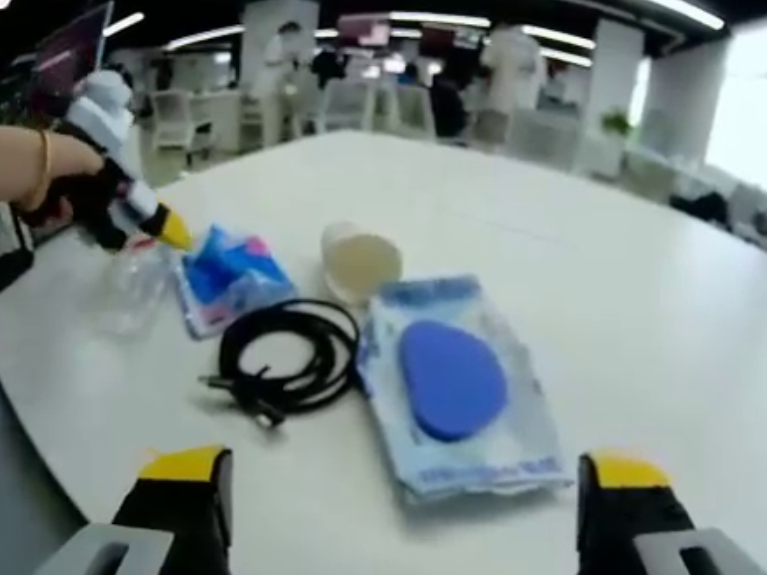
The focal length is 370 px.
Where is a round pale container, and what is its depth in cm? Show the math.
Location: (360, 261)
Edge pixels: (324, 280), (384, 237)
Apparent span = sqrt((384 - 324)^2 + (280 - 237)^2) = 74 px
Physical span ≈ 6.5 cm
Depth = focal length * physical span / apparent span = 370 * 6.5 / 74 = 32.5 cm
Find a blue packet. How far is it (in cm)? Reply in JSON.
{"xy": [219, 278], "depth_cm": 32.9}
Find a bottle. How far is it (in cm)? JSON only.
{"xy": [138, 287], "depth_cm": 32.8}
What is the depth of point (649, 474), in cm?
7.7
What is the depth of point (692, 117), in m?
3.180
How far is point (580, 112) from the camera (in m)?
4.570
